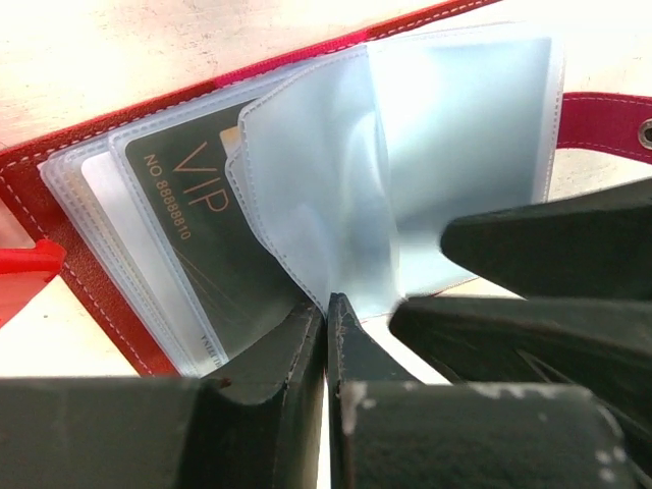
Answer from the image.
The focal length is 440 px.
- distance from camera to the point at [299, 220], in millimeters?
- 133 millimeters
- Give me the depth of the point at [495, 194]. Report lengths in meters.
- 0.158 meters
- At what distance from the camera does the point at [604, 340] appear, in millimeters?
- 83 millimeters
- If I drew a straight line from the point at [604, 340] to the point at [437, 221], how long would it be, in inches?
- 3.2 inches
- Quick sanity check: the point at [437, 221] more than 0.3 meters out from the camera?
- no
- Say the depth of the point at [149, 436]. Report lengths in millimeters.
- 31 millimeters
